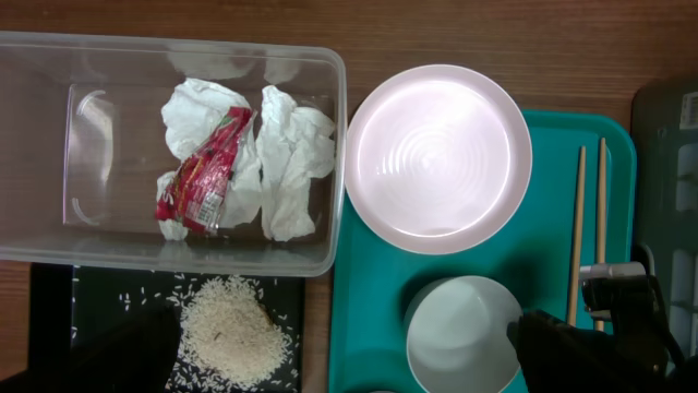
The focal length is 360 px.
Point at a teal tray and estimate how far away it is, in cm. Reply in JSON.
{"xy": [521, 258], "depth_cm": 37.9}
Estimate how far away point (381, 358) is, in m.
0.38
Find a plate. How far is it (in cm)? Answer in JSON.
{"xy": [440, 156], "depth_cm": 37.1}
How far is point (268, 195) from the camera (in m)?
0.36
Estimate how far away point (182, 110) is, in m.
0.36
